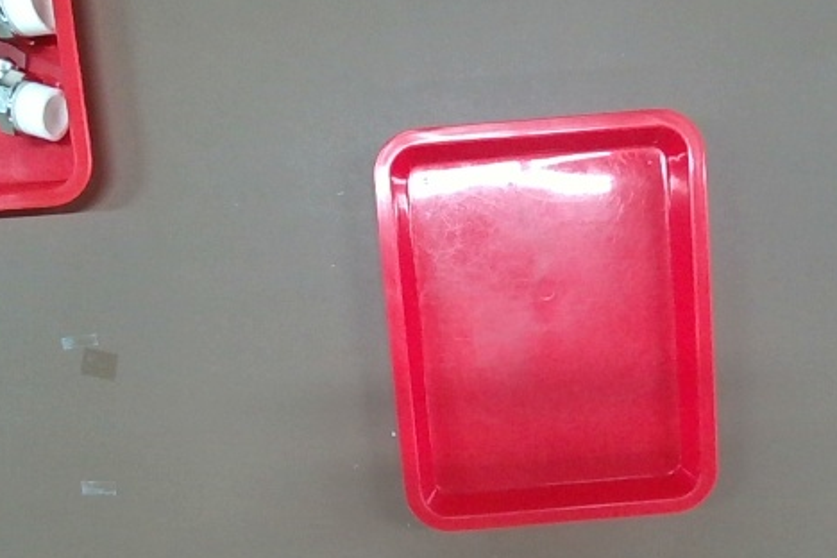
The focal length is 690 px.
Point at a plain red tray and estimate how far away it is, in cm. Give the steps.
Location: (546, 240)
Edges: (535, 120), (569, 519)
Size in pixels = sqrt((569 - 535)^2 + (519 - 120)^2) = 400 px
Physical size: about 32.9 cm
Distance from the camera = focal length * physical size / size in pixels = 690 * 32.9 / 400 = 56.8 cm
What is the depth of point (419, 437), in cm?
58.0
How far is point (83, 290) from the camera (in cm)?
58.6
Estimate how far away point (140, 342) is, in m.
0.593
